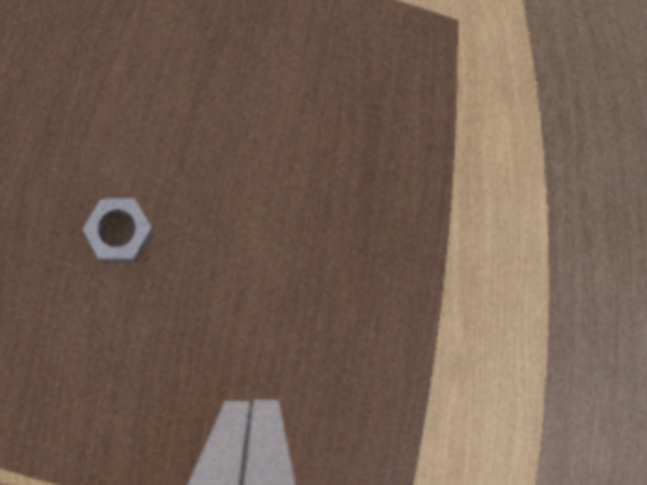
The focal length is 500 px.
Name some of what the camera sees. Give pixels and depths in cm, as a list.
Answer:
- nut (105, 219): 30.2 cm

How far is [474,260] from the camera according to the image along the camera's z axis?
370 millimetres

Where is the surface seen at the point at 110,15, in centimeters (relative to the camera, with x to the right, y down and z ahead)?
(-16.4, -18.1, 34.5)

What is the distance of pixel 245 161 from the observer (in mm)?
343

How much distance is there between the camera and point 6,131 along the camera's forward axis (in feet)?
1.015

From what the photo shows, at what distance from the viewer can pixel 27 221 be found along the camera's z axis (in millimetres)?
301

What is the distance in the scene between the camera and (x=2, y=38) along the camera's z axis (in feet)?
1.056

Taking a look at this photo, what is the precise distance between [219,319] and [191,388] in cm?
4.9

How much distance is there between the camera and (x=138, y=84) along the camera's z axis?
33.8cm

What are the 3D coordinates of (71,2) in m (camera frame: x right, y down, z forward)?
(-0.200, -0.197, 0.340)

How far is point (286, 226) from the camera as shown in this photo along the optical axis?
340 mm

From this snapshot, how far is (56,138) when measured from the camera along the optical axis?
31.7cm
